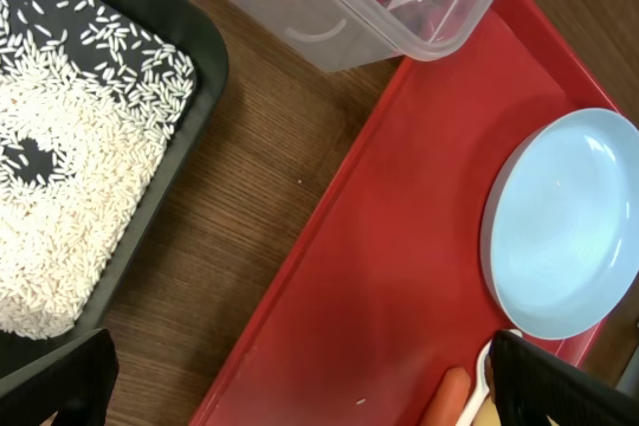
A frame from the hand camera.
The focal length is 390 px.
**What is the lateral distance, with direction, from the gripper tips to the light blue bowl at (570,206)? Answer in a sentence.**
The lateral move that lines the hand up with the light blue bowl at (570,206) is 0.22 m right.

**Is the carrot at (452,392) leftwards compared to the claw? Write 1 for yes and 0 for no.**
0

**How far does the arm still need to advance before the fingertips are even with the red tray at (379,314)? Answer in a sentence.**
The gripper's remaining advance to be level with the red tray at (379,314) is 0.14 m.

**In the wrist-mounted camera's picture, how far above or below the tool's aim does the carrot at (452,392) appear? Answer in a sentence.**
In the wrist camera image, the vertical offset of the carrot at (452,392) from the gripper's pointing line is 0.17 m down.

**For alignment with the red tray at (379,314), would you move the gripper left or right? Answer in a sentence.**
To grasp the red tray at (379,314), the jaws have to slide right.

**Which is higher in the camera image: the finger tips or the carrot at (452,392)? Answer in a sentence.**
The finger tips are higher in the camera image.

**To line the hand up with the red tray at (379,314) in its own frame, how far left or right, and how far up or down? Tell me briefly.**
Shift 0.05 m right and 0.11 m down.

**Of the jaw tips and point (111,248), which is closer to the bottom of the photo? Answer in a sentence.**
The jaw tips are nearer the bottom of the photo than point (111,248).

